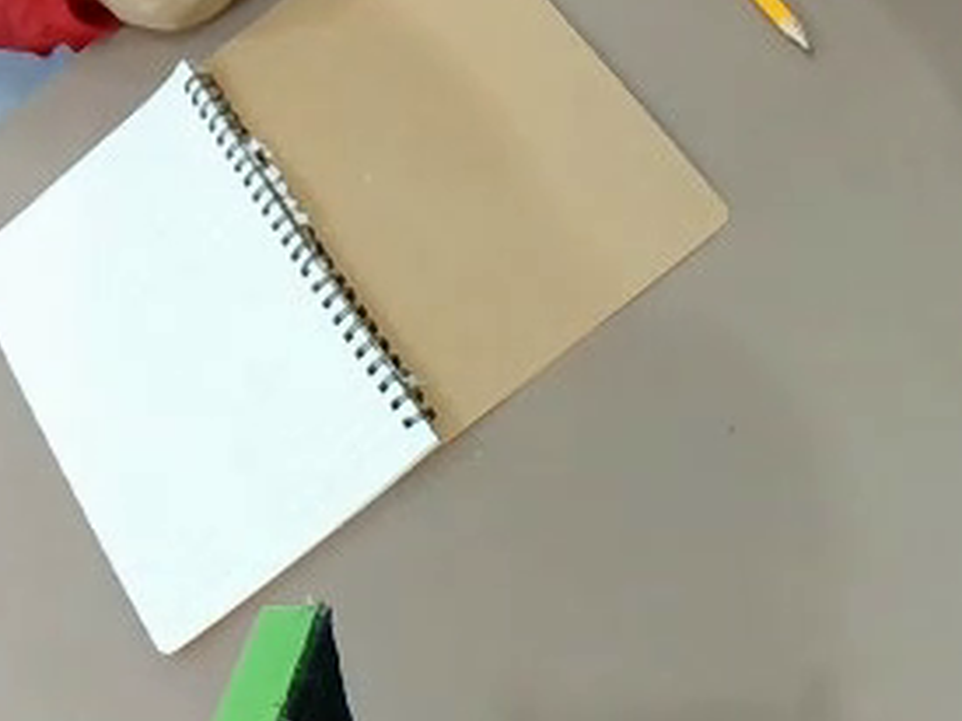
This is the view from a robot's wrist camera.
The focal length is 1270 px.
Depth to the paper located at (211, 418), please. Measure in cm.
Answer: roughly 48.4 cm
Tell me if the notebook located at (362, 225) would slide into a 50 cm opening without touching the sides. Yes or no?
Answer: yes
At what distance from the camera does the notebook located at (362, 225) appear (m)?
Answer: roughly 0.497 m
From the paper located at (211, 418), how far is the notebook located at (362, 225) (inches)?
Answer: roughly 3.8 in
